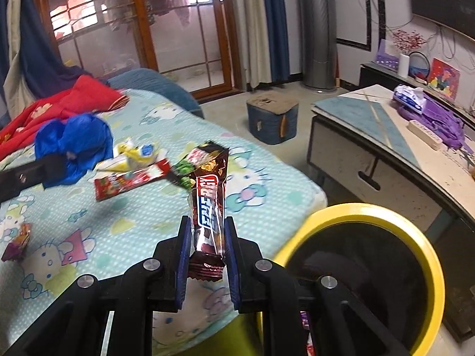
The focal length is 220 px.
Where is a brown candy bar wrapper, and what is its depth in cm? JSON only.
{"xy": [209, 178], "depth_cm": 13.1}
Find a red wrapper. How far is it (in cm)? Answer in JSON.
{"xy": [107, 187], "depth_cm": 26.0}
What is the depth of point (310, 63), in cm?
186.5
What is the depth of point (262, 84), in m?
2.116
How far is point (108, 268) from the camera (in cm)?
18.0
